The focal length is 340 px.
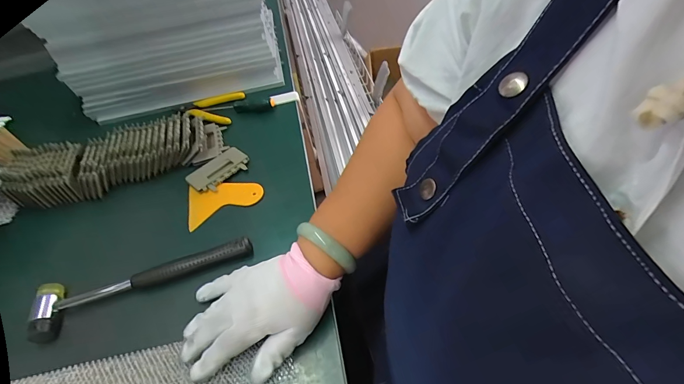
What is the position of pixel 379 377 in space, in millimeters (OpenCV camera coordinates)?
(40, 199, 367)

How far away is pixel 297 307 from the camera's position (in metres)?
0.316

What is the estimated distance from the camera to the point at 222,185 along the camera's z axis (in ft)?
1.559

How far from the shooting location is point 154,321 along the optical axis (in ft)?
1.292

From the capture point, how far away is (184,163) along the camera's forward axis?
510 mm

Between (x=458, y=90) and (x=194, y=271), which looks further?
(x=194, y=271)

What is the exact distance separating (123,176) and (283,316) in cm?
34.6

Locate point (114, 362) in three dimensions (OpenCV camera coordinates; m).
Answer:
(-0.222, 0.167, 0.336)

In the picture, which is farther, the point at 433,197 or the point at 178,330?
the point at 178,330

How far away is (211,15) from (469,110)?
488mm

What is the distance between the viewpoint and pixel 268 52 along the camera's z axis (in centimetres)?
57.4

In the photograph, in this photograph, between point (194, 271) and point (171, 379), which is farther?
point (194, 271)

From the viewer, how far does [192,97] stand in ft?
1.990

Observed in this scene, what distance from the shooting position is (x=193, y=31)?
552mm

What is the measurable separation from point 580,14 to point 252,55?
1.691ft

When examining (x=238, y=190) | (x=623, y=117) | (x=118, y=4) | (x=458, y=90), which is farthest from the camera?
(x=118, y=4)

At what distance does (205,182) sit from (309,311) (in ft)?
0.841

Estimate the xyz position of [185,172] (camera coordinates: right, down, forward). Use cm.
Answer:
(-22.9, -2.9, 50.6)

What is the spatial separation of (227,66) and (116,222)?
30.1 cm

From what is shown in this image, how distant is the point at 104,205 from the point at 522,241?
0.534m

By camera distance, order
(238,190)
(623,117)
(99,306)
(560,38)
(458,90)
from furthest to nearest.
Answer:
(238,190) → (99,306) → (458,90) → (560,38) → (623,117)

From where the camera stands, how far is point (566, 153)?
142mm

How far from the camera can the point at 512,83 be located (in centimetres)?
17.9
